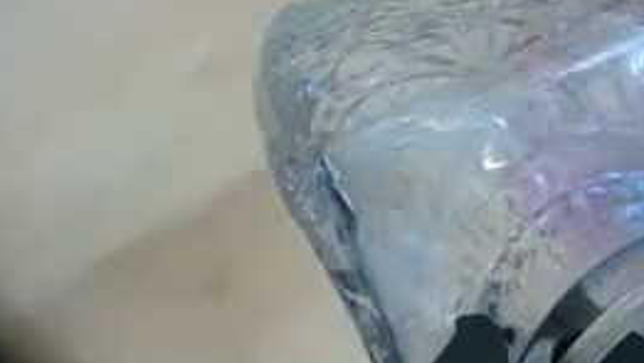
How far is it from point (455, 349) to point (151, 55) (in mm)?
180

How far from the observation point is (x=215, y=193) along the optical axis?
271 mm

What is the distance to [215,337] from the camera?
0.972 feet

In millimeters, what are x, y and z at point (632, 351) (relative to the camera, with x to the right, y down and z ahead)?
(35, 19, 86)

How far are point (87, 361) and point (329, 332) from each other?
0.085m

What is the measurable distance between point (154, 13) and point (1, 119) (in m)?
0.056

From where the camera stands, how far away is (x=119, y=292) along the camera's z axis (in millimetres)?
284

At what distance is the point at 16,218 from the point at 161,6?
8.3 centimetres

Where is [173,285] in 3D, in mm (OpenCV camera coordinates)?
(-49, 36, 285)

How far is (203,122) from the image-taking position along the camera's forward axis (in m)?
0.259

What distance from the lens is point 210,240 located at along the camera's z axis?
0.279 meters

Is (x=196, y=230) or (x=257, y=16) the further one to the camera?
(x=196, y=230)

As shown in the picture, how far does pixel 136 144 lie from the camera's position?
0.856 feet

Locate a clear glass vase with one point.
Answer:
(487, 127)

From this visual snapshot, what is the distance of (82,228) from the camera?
10.70 inches

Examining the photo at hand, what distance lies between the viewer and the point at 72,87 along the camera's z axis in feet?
0.824
